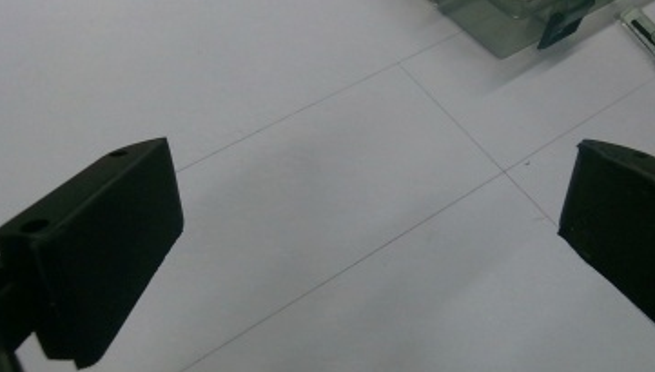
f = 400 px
Measured from the camera, the farther of the surface at (x=273, y=367) and the surface at (x=267, y=187) is the surface at (x=267, y=187).
Between the surface at (x=378, y=336) and the surface at (x=253, y=211), the nearer to the camera turns out to be the surface at (x=378, y=336).
The picture puts the surface at (x=556, y=73) at a depth of 0.223 meters.
The surface at (x=534, y=71) is at a depth of 0.225 meters.
From where the picture was taken, the surface at (x=51, y=57) is about 0.267 meters away.
